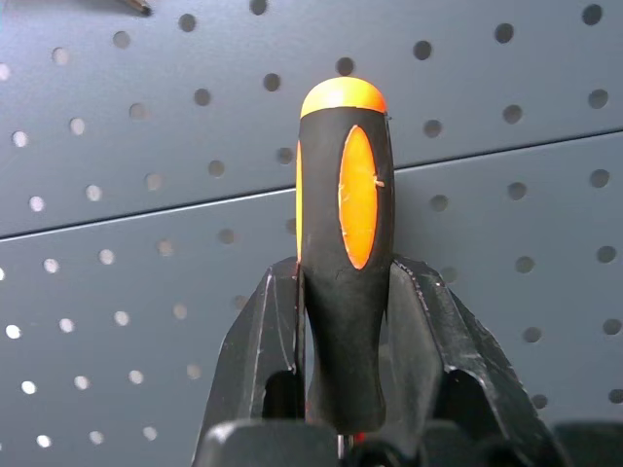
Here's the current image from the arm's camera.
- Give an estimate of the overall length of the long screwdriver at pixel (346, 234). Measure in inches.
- Approx. 3.3 inches.
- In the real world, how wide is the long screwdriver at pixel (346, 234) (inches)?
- Approx. 0.9 inches.
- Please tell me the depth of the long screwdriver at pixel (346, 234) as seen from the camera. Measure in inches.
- Approx. 3.4 inches.
